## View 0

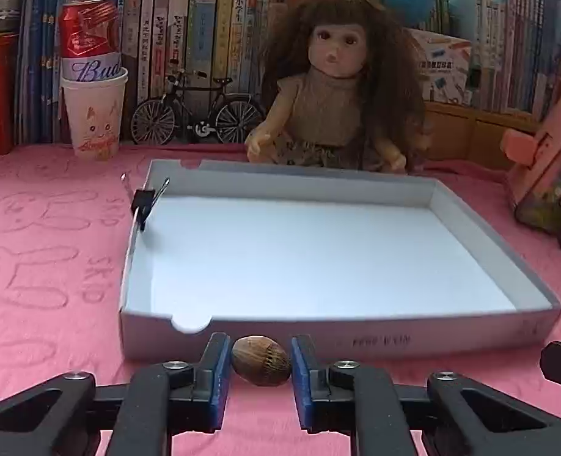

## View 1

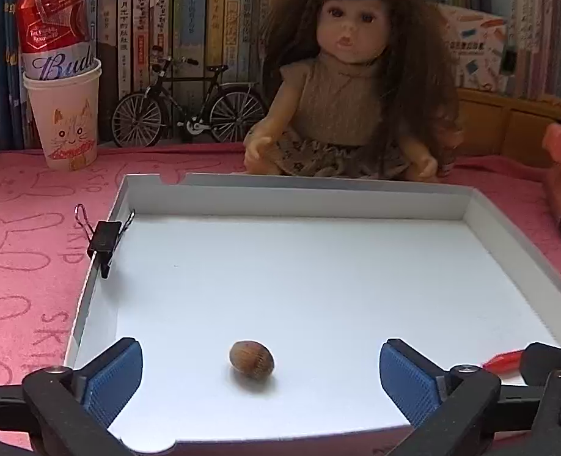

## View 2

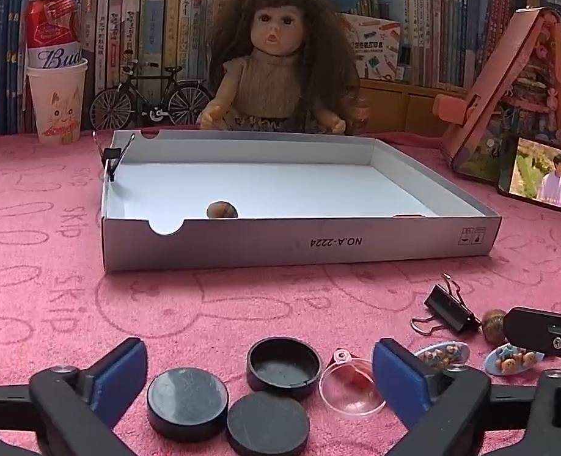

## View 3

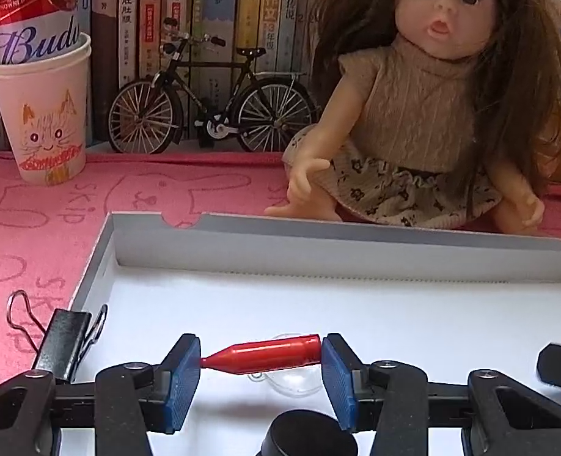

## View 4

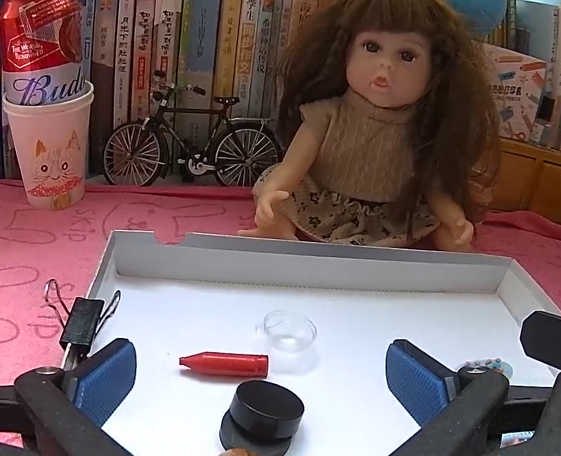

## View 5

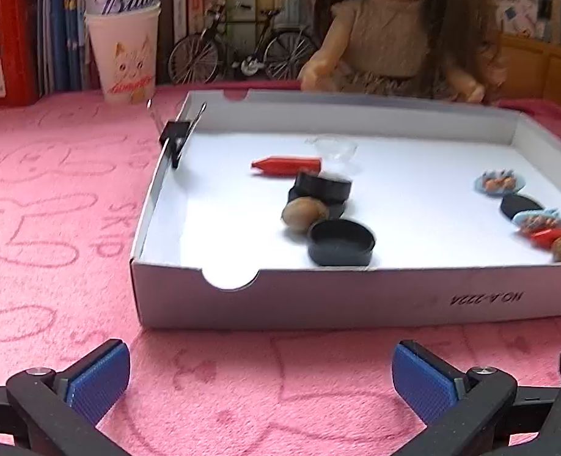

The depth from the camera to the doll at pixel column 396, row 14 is 40.2 cm.
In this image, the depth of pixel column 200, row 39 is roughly 47.9 cm.
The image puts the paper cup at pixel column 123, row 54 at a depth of 40.4 cm.
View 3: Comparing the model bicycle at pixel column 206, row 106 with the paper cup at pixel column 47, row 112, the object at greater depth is the model bicycle.
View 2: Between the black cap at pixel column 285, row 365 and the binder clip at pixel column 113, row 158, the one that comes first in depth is the black cap.
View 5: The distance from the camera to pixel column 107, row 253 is 22.7 cm.
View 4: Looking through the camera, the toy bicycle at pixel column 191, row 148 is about 42.9 cm away.
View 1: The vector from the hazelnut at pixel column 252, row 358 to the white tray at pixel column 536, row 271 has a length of 22.5 cm.
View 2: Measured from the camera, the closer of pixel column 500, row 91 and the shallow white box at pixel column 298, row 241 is the shallow white box at pixel column 298, row 241.
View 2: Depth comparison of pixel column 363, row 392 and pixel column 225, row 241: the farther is pixel column 225, row 241.
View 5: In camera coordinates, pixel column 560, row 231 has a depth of 24.8 cm.
